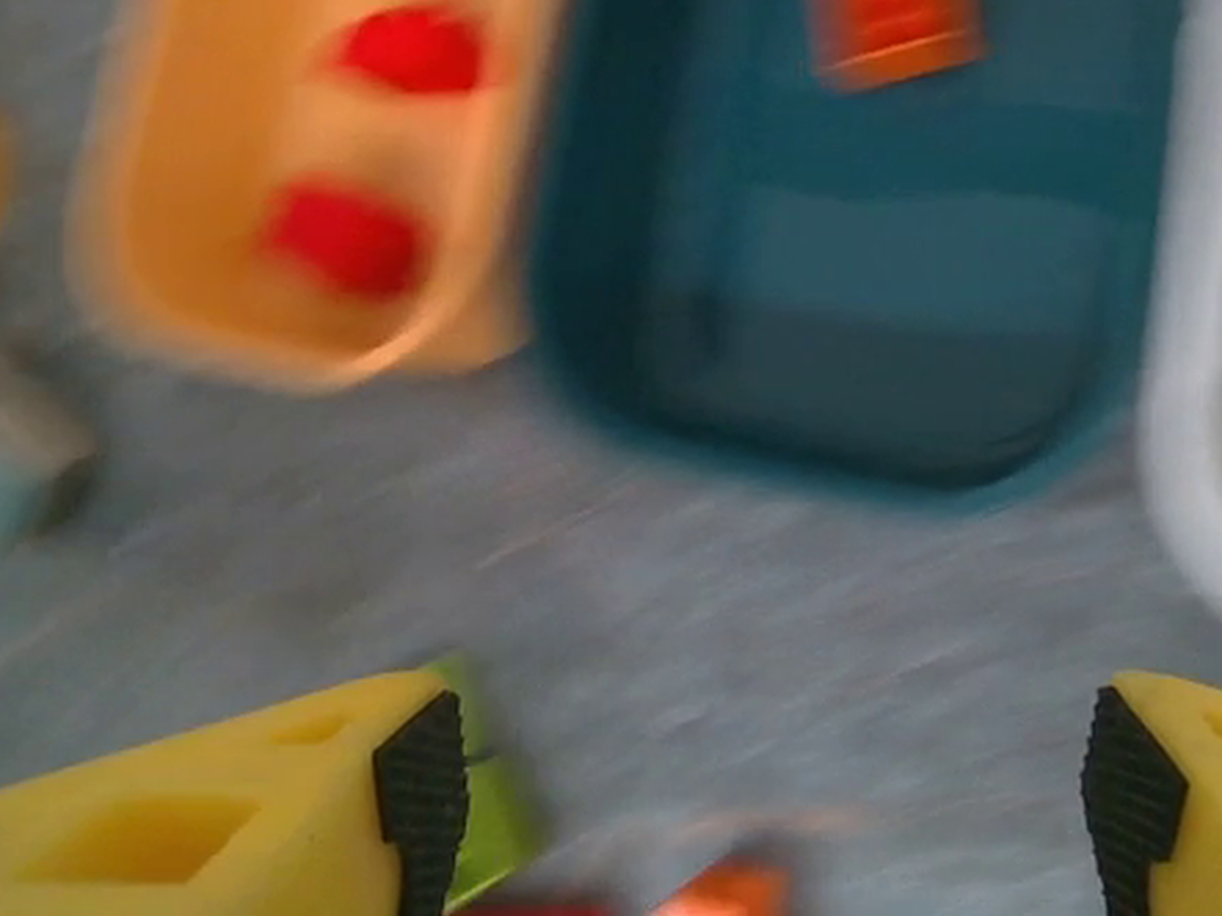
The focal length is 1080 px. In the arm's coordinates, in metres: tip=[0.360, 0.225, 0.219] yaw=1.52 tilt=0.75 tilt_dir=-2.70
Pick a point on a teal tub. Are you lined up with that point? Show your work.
Teal tub: pixel (925, 285)
Where the gripper would land, going straight down: (1088, 589)
Offset right in the image ≈ -0.040 m
Offset up in the image ≈ 0.083 m
Image right, in the arm's axes = (cos(yaw), sin(yaw)) = (cos(1.52), sin(1.52)) = (0.051, 0.999)
Image up, in the arm's axes = (-sin(yaw), cos(yaw)) = (-0.999, 0.051)
Move = offset right · image right + offset up · image up = -0.040 · (0.051, 0.999) + 0.083 · (-0.999, 0.051) = (-0.085, -0.036) m
Goal = tip + move = (0.360, 0.225) + (-0.085, -0.036) = (0.275, 0.189) m
Length of the move = √((-0.085)² + (-0.036)²) = 0.092 m
Lined up (within 0.02 m)? 0.092 ≥ 0.02, so no
